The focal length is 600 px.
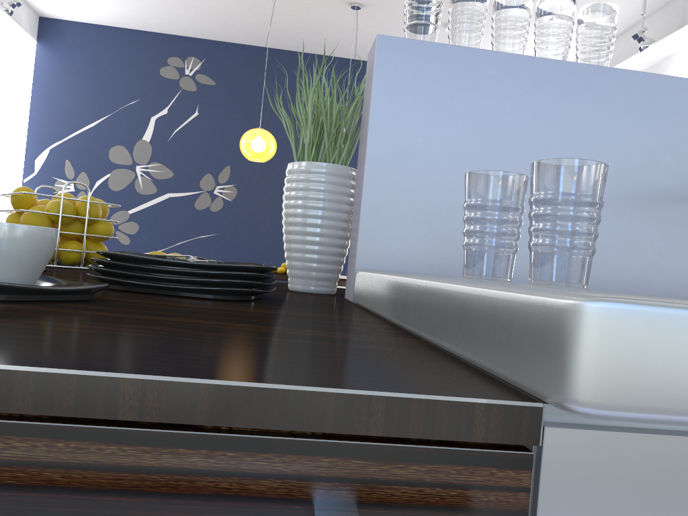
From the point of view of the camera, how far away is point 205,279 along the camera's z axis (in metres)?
0.71

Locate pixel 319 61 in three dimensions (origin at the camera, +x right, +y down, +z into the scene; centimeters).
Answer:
(-30, -243, 738)

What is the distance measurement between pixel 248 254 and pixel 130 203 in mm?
1525

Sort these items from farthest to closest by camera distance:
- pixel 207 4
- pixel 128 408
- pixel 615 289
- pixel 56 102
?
pixel 56 102
pixel 207 4
pixel 615 289
pixel 128 408

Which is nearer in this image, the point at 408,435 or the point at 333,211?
the point at 408,435

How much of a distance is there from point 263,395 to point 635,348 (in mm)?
166

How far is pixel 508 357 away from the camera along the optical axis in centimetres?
33

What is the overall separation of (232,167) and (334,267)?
20.9 feet

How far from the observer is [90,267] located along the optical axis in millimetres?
726

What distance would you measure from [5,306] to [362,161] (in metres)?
0.66

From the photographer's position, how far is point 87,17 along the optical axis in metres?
6.88

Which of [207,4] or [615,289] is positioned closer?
[615,289]

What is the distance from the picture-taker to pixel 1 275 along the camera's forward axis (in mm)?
535

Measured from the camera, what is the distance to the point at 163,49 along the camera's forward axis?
7161 millimetres

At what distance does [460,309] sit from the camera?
1.38 feet

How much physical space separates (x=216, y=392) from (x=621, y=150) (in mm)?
976

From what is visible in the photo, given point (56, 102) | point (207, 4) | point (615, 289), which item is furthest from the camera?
point (56, 102)

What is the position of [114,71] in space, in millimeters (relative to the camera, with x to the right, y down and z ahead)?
(-2731, -2219, 7093)

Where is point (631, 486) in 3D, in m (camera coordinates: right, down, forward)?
(0.14, 0.11, 0.29)

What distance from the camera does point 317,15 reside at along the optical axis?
246 inches

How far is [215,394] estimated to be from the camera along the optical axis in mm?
264

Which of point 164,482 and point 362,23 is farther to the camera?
point 362,23

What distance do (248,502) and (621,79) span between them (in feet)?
3.36
